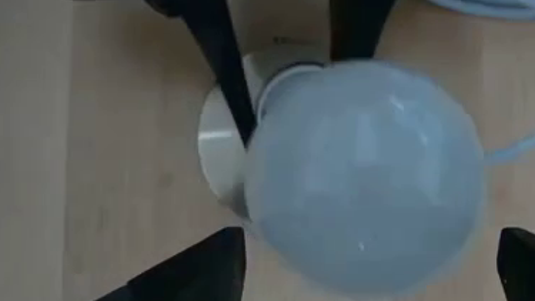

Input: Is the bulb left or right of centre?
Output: Right.
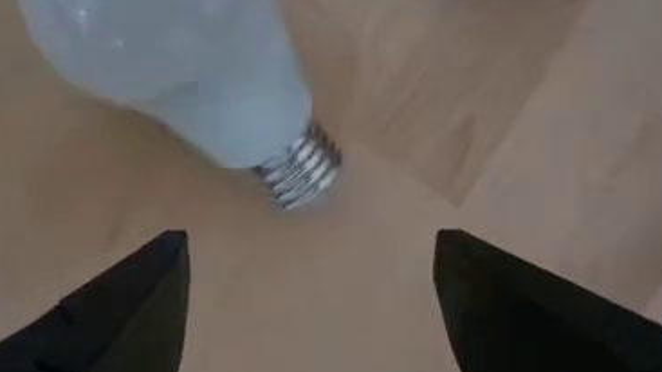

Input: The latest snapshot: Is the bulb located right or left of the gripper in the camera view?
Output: Left.
